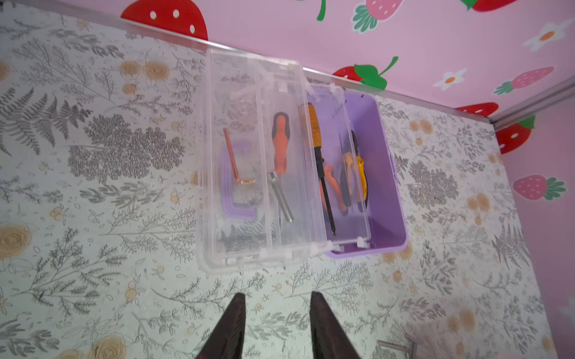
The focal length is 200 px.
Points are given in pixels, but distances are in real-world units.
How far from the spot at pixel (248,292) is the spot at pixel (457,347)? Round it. 42 cm
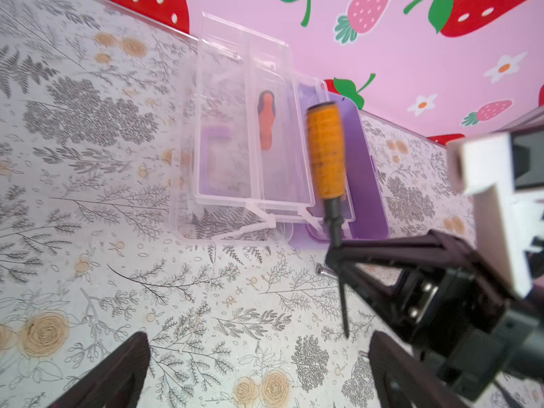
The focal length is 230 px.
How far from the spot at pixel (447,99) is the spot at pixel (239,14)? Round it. 53 cm
